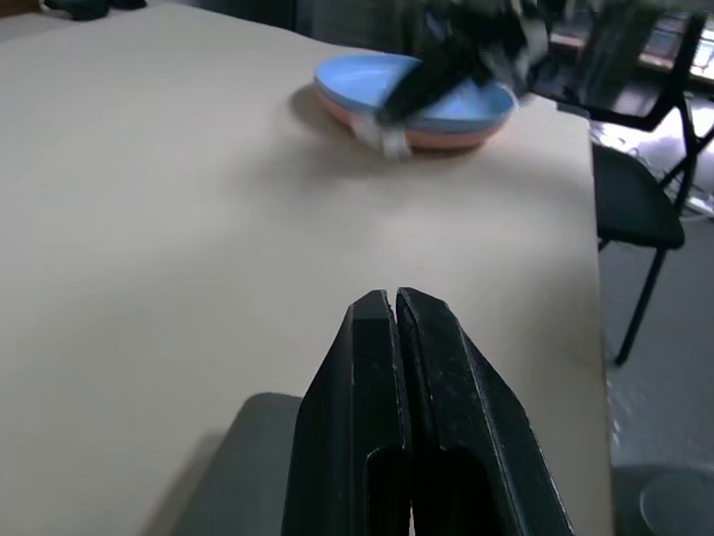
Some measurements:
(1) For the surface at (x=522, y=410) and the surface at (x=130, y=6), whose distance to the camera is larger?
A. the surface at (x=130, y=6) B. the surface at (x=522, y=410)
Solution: A. the surface at (x=130, y=6)
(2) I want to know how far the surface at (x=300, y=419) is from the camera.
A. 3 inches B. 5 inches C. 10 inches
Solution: A. 3 inches
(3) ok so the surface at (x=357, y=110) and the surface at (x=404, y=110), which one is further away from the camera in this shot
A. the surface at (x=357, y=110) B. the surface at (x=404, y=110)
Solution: A. the surface at (x=357, y=110)
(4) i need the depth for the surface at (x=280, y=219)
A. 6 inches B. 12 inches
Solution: B. 12 inches
